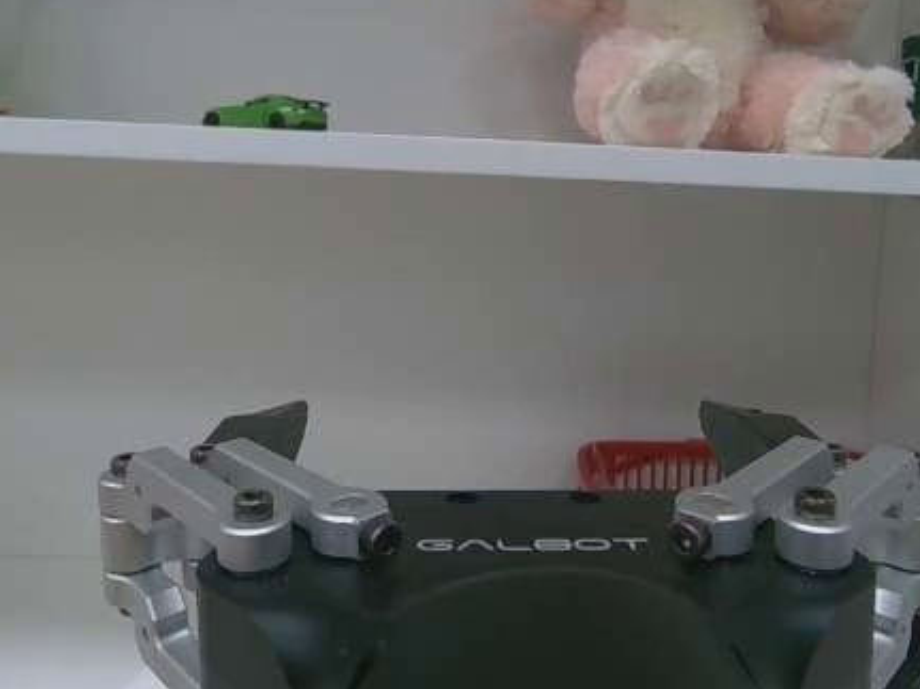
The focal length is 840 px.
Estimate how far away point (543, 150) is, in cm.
43.4
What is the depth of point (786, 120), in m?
0.49
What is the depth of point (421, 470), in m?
0.69
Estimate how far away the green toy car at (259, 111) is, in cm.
53.8
